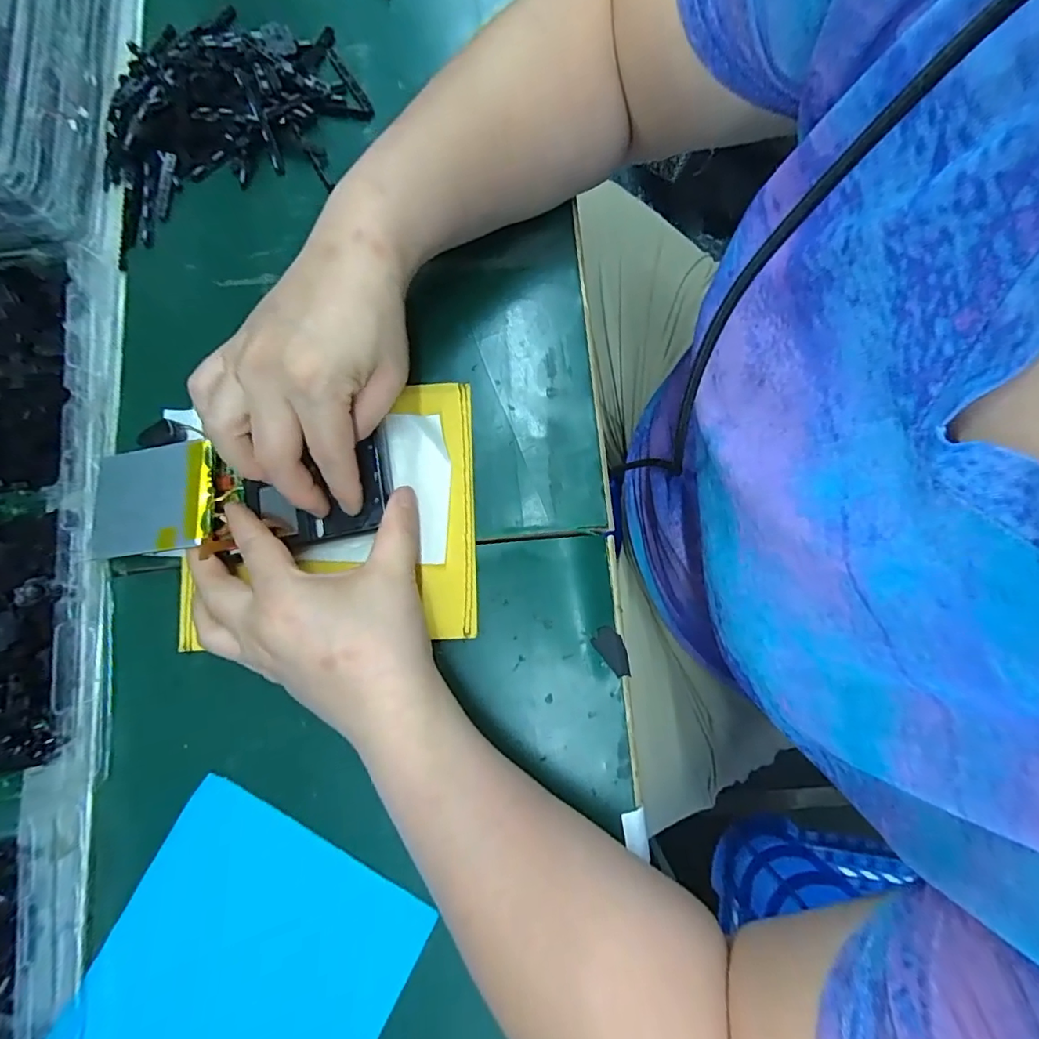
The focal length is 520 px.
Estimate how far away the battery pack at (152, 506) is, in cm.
29.9
